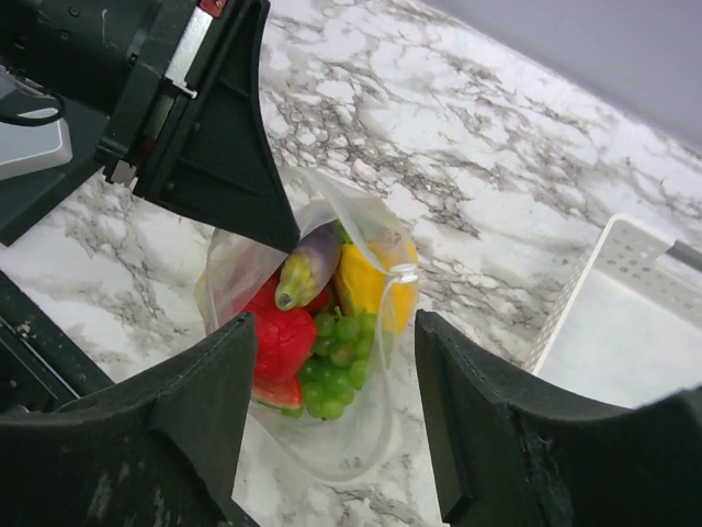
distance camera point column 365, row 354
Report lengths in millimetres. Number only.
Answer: 339
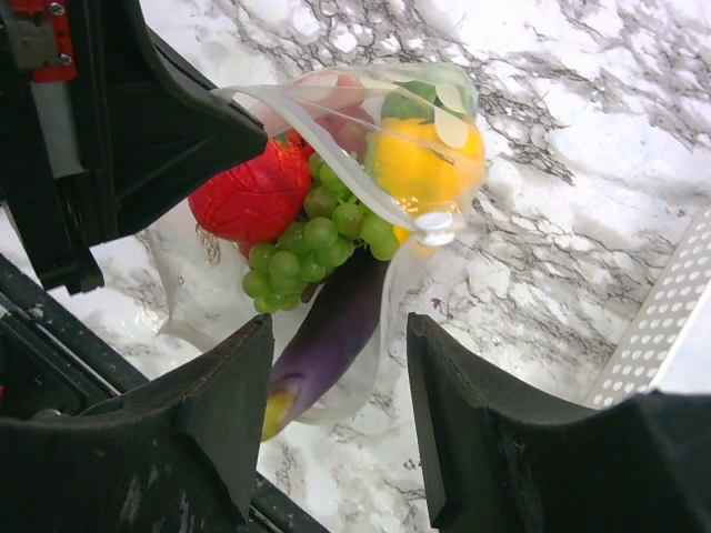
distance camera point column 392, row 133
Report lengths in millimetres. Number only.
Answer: 237
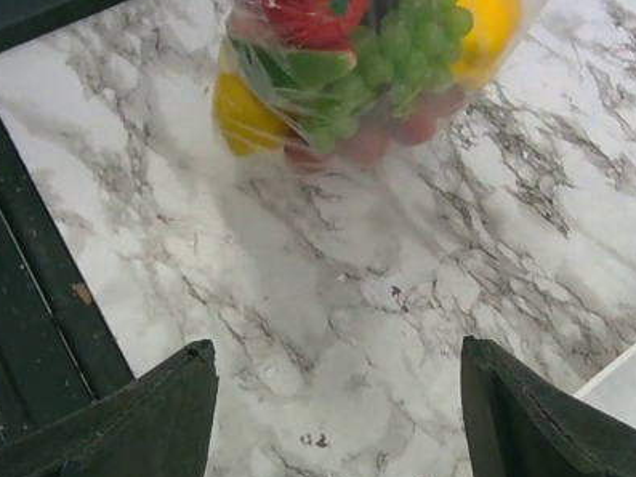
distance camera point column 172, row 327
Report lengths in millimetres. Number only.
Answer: 487
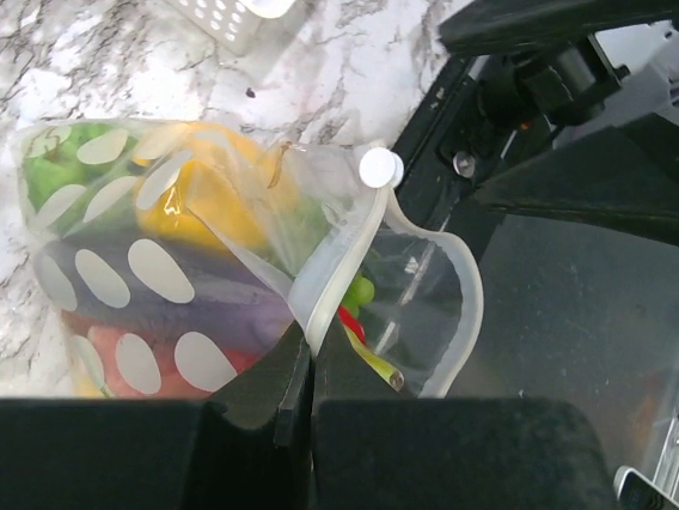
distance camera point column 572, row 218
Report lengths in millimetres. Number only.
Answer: 170
